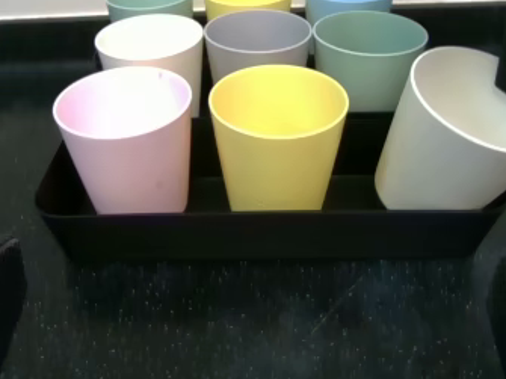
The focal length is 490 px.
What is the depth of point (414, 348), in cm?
23.6
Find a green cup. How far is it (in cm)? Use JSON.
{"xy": [370, 41], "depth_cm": 40.3}
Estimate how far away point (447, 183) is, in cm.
24.9
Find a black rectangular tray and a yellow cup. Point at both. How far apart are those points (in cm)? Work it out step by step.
Black rectangular tray: pixel (354, 230), depth ≈ 27.1 cm
Yellow cup: pixel (280, 104), depth ≈ 30.4 cm
Difference in the image plane ≈ 8.0 cm
Depth difference = 30.4 - 27.1 = 3.3 cm
Distance = sqrt(difference in the image plane^2 + depth difference^2) = sqrt(8.0^2 + 3.3^2) = 8.7 cm
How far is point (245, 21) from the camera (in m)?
0.41
